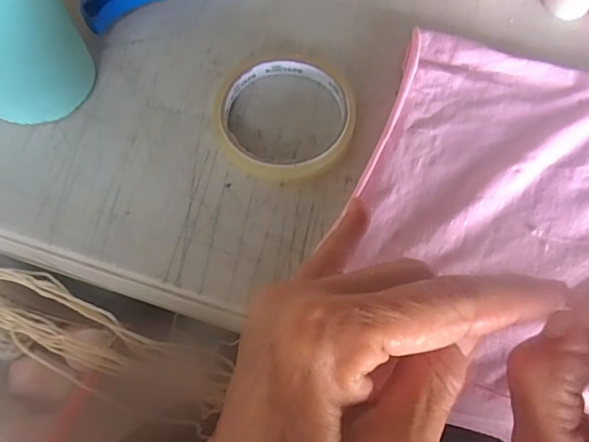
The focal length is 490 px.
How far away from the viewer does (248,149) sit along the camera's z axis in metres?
0.302

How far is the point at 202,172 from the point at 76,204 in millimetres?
76

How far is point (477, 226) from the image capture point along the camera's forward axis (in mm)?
282

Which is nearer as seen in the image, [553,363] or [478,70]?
[553,363]

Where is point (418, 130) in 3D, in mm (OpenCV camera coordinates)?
(77, -56, 305)

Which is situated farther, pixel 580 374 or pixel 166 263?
pixel 166 263

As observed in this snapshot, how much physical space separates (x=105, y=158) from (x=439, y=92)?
0.707 feet

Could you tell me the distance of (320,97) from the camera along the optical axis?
32.3 centimetres

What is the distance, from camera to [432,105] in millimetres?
313

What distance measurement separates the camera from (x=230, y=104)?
0.318m

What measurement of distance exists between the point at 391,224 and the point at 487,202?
0.058 meters

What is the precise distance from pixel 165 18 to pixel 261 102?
101 millimetres

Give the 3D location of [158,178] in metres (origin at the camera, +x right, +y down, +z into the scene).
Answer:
(-0.082, -0.025, 0.297)

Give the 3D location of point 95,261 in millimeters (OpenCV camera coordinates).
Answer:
(-114, 23, 280)

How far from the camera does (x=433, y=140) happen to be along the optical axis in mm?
303

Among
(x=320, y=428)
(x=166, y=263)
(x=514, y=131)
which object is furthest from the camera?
(x=514, y=131)

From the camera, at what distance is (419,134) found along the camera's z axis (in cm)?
30.4

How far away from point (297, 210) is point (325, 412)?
168 mm

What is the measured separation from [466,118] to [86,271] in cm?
25.0

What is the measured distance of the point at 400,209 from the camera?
0.934 ft

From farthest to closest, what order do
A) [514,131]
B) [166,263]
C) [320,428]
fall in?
1. [514,131]
2. [166,263]
3. [320,428]

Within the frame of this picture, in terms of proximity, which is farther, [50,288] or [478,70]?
[478,70]

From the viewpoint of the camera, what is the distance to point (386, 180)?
0.289 meters
